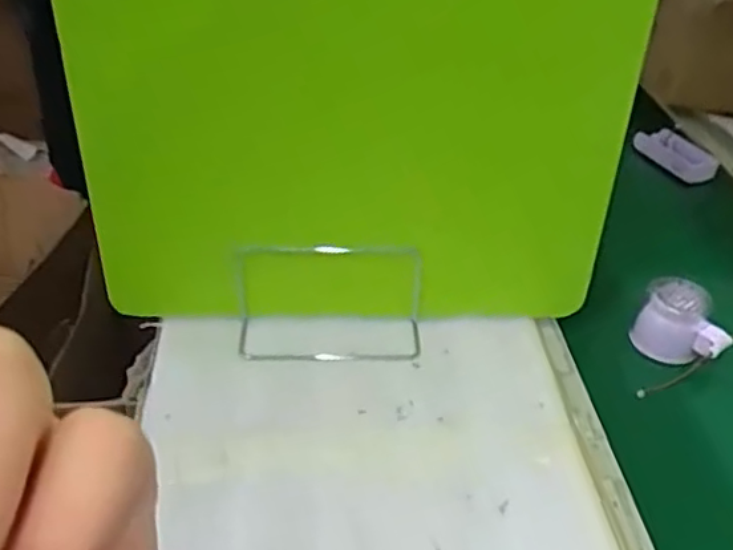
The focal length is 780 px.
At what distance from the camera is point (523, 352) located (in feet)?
2.079

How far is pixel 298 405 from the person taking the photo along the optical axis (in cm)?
58.8

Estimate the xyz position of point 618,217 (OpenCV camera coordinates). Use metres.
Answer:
(0.337, -0.077, 1.046)

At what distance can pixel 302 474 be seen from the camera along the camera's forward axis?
529 mm

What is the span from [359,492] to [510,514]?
101mm

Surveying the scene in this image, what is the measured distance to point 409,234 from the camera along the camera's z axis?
2.319 ft

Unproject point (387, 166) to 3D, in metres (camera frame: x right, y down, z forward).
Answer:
(0.016, -0.086, 0.623)

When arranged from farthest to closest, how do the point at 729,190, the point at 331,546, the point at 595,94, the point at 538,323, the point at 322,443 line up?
the point at 729,190 → the point at 538,323 → the point at 595,94 → the point at 322,443 → the point at 331,546

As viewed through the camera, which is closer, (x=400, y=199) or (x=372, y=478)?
(x=372, y=478)

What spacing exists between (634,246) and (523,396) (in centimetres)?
49.8

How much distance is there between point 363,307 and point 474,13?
27.4 centimetres

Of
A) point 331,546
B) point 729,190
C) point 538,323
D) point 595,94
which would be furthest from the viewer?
point 729,190

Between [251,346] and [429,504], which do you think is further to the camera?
[251,346]

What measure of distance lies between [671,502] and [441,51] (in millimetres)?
755

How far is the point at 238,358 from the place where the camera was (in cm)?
63.3

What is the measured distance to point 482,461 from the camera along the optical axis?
54.4 centimetres

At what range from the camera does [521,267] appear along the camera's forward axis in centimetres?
74.7

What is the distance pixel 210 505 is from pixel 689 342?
16.66 inches

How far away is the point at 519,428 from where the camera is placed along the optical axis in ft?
1.875

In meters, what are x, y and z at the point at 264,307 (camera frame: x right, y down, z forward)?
(-0.088, 0.028, 0.678)

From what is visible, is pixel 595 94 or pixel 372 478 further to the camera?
pixel 595 94

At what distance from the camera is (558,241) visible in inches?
28.76

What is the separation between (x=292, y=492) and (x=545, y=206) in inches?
13.57
